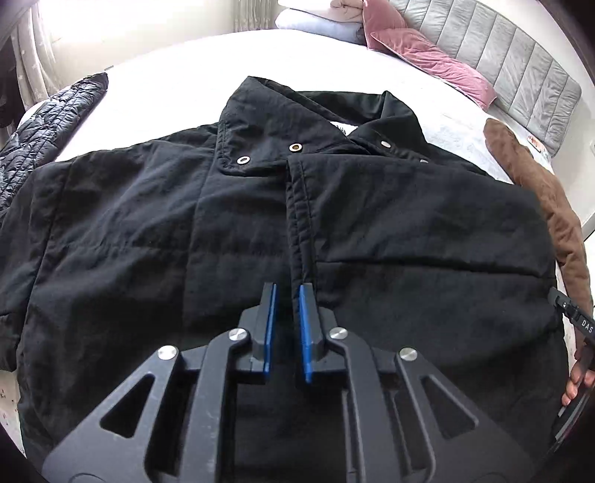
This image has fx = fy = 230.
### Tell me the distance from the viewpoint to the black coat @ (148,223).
Around 15.1 centimetres.

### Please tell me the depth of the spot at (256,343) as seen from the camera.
About 7.2 centimetres.

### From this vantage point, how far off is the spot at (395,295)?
Around 13.6 centimetres.

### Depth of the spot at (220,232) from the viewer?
Its depth is about 15.7 centimetres.

